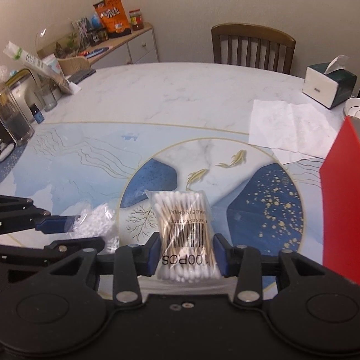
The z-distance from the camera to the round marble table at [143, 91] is 46.4 centimeters.
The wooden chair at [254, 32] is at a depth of 81.6 centimeters.
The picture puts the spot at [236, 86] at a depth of 43.0 centimeters.
